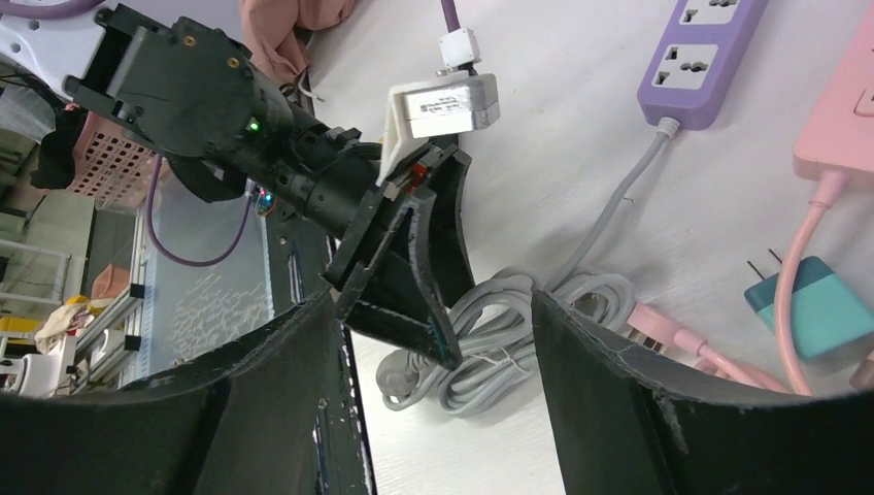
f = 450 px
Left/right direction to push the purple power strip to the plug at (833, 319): right.
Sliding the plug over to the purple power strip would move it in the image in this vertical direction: up.
